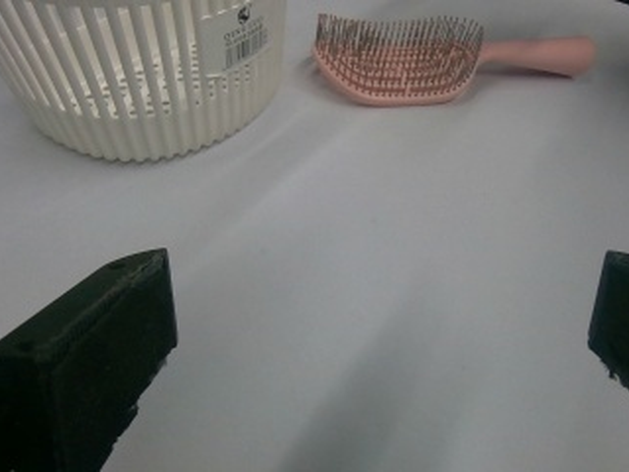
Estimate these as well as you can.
| the basket at (134, 79) z distance from camera | 19cm |
| lens-to-spot at (20, 183) distance | 22cm |
| the spot at (445, 126) observed depth | 28cm |
| further back: the spot at (111, 67) or the spot at (124, 138) | the spot at (124, 138) |
| the spot at (20, 183) to the spot at (18, 254) dist | 5cm |
| the spot at (32, 295) vs the spot at (624, 91) nearer | the spot at (32, 295) |
